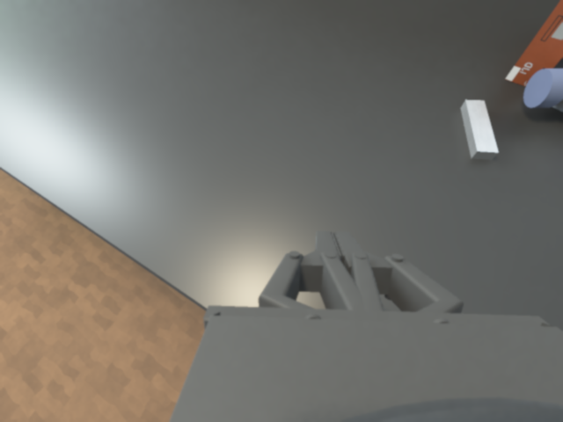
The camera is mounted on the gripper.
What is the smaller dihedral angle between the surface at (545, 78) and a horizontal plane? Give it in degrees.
90
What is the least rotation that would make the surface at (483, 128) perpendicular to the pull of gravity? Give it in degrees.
0
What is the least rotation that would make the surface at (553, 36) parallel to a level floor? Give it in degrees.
90
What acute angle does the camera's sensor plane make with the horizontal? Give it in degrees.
29
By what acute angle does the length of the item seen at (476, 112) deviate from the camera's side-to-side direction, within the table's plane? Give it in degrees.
81
